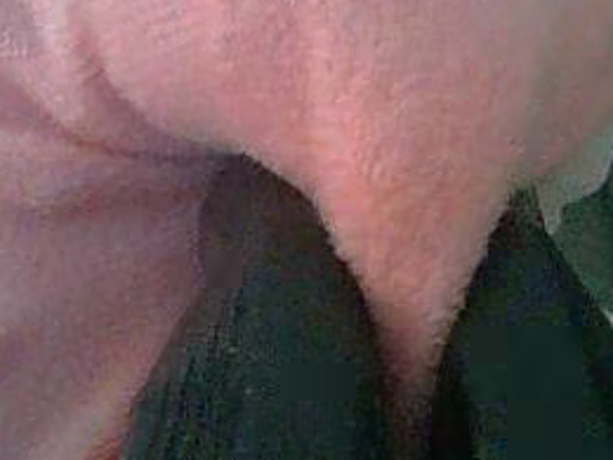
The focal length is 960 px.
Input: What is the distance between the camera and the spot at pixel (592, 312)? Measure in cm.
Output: 6.9cm
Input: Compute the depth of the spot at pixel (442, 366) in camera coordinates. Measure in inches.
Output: 2.7in
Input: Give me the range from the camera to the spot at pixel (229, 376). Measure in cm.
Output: 6.4cm
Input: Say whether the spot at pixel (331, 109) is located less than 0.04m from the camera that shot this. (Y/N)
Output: N
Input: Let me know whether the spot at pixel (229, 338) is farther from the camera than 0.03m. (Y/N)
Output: Y
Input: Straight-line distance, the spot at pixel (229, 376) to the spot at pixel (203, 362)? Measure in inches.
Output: 0.1in
